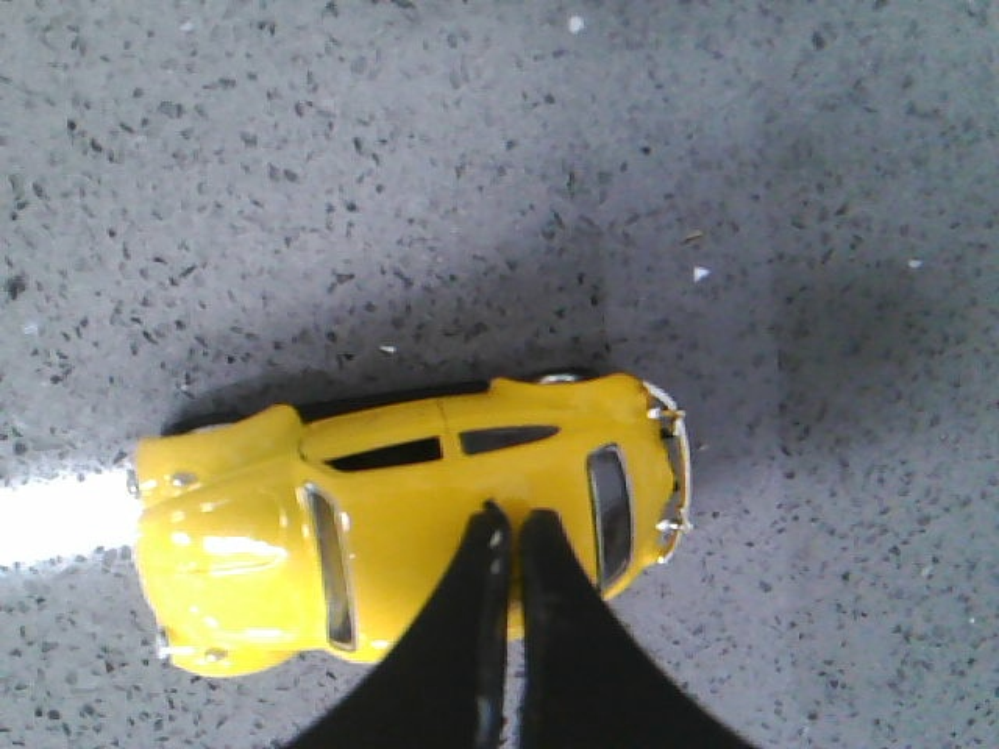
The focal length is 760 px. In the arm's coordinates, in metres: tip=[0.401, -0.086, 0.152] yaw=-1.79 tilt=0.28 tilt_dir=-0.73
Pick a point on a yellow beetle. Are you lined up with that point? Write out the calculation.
Yellow beetle: pixel (423, 500)
Where the gripper would land: (473, 477)
Gap right in the picture ≈ -0.012 m
Gap up in the picture ≈ 0.009 m (measured parallel to the ground, though from here the point appears below the landing spot)
Picture right, in the arm's axes = (cos(yaw), sin(yaw)) = (cos(-1.79), sin(-1.79)) = (-0.217, -0.976)
Picture up, in the arm's axes = (-sin(yaw), cos(yaw)) = (0.976, -0.217)
Move = gap right × picture right + gap up × picture up = -0.012 × (-0.217, -0.976) + 0.009 × (0.976, -0.217) = (0.011, 0.010) m
Target = tip + move = (0.401, -0.086) + (0.011, 0.010) = (0.412, -0.076) m
Length of the move = √(0.011² + 0.010²) = 0.015 m
Lined up (within 0.02 m)? 0.015 < 0.02, so yes
